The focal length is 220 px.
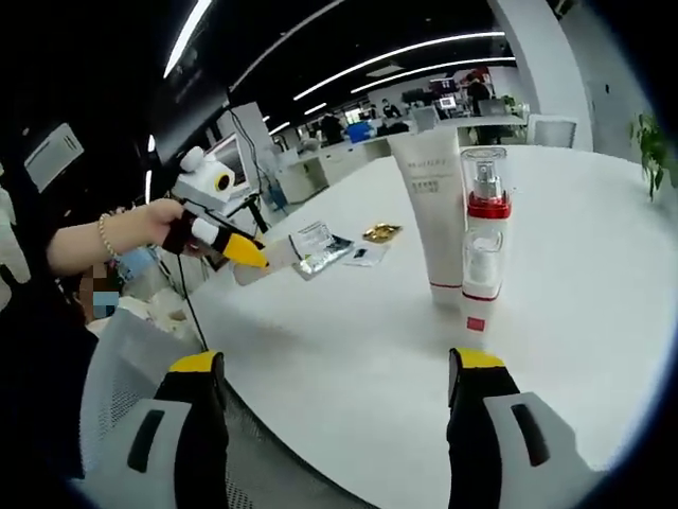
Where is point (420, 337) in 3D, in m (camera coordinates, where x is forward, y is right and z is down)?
(0.217, 0.090, 0.088)

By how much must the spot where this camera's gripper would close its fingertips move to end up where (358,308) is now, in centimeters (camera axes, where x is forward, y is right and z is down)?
(16.4, 1.9, 1.4)

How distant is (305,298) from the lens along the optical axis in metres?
0.352

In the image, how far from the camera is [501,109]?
83.52 inches

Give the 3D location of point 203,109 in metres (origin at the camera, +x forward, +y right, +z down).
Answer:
(0.523, -0.428, -0.475)

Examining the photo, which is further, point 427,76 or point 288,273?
point 427,76

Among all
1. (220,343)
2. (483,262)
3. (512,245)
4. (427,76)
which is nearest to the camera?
(483,262)

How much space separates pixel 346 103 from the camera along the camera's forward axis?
189.61 inches

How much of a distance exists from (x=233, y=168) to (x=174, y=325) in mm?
625

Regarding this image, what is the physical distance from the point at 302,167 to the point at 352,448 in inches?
157.79

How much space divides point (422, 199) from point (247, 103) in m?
5.576

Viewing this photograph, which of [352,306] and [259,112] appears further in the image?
[259,112]

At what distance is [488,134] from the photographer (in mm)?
2168

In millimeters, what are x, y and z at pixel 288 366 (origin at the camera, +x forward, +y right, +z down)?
(247, -57, 135)

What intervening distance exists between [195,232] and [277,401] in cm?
21.2

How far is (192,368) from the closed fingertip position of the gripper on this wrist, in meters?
0.092

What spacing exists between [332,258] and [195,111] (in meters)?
0.696

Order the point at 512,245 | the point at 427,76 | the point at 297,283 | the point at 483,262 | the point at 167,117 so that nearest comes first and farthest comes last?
the point at 483,262, the point at 512,245, the point at 297,283, the point at 167,117, the point at 427,76

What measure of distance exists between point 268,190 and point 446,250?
13.686ft

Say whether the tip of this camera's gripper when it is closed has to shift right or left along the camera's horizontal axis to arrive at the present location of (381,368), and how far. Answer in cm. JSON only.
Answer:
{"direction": "right", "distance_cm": 3.6}

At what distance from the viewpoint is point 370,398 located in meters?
0.180

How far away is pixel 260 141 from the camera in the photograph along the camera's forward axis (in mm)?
4129

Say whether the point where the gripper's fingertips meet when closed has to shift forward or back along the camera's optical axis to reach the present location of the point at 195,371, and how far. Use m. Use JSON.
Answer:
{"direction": "back", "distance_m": 0.053}

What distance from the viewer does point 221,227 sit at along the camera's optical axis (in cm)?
23.0

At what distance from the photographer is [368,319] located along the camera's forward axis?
268 millimetres

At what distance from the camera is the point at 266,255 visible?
0.782 ft

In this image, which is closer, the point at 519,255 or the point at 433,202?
the point at 433,202
